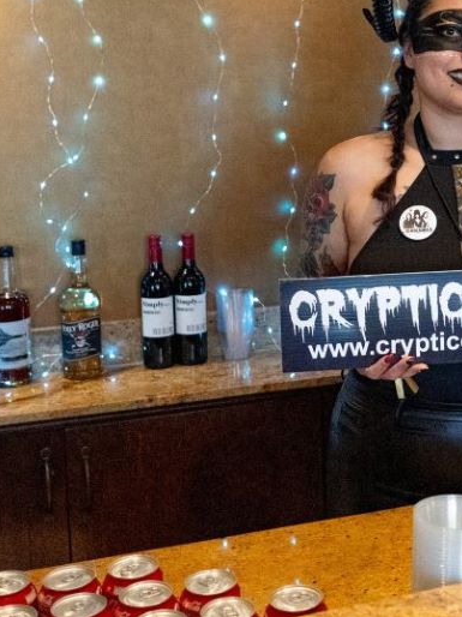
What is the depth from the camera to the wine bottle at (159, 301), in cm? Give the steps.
Edges: (154, 233), (159, 369)
True size across the line of sight ≈ 35.2 cm
Size in the image = sqrt((159 - 154)^2 + (369 - 233)^2) = 136 px
Focal length ≈ 940 px
Depth = focal length * true size / size in the image = 940 * 35.2 / 136 = 243.3 cm
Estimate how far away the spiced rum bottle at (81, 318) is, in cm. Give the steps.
Edges: (76, 238), (84, 380)
True size across the line of sight ≈ 35.9 cm
Size in the image = sqrt((84 - 76)^2 + (380 - 238)^2) = 142 px
Depth = focal length * true size / size in the image = 940 * 35.9 / 142 = 237.6 cm
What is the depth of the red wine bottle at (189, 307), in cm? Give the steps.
Edges: (188, 232), (193, 365)
True size across the line of sight ≈ 34.6 cm
Size in the image = sqrt((193 - 188)^2 + (365 - 232)^2) = 133 px
Depth = focal length * true size / size in the image = 940 * 34.6 / 133 = 244.5 cm
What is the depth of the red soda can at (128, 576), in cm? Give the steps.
Edges: (101, 586), (159, 564)
True size across the line of sight ≈ 6.9 cm
Size in the image = sqrt((159 - 101)^2 + (586 - 564)^2) = 62 px
Depth = focal length * true size / size in the image = 940 * 6.9 / 62 = 104.6 cm
